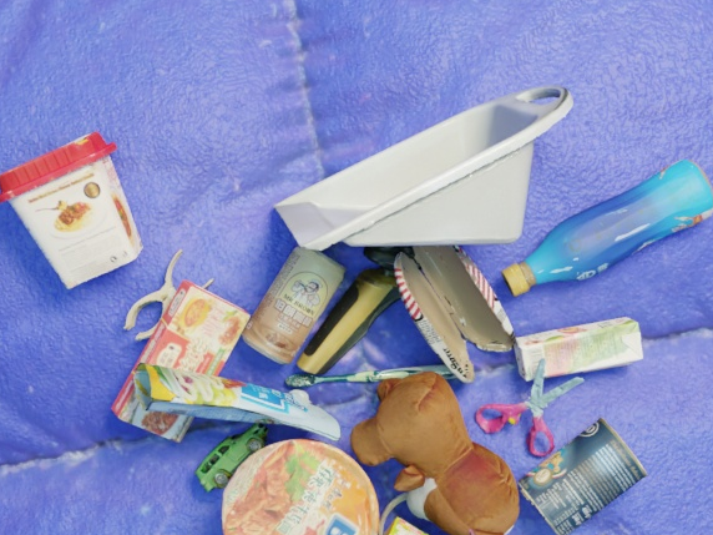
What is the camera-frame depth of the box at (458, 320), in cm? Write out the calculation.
Edges: (396, 255), (474, 378)
Real size parallel to the image plane ≈ 14.2 cm
Size in pixels = √((474 − 396)² + (378 − 255)²) = 146 px
Focal length ≈ 1140 px
Depth = focal length × real size ÷ size in pixels = 1140 × 14.2 ÷ 146 = 110.9 cm
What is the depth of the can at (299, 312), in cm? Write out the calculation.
Edges: (325, 254), (262, 354)
Real size parallel to the image plane ≈ 11.9 cm
Size in pixels = √((325 − 262)² + (354 − 254)²) = 118 px
Depth = focal length × real size ÷ size in pixels = 1140 × 11.9 ÷ 118 = 115.0 cm
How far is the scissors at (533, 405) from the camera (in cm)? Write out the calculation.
Edges: (579, 376), (538, 457)
Real size parallel to the image plane ≈ 9.1 cm
Size in pixels = √((579 − 538)² + (457 − 376)²) = 91 px
Depth = focal length × real size ÷ size in pixels = 1140 × 9.1 ÷ 91 = 114.0 cm
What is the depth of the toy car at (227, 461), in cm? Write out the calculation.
Edges: (263, 423), (202, 486)
Real size parallel to the image plane ≈ 8.9 cm
Size in pixels = √((263 − 202)² + (486 − 423)²) = 88 px
Depth = focal length × real size ÷ size in pixels = 1140 × 8.9 ÷ 88 = 115.3 cm
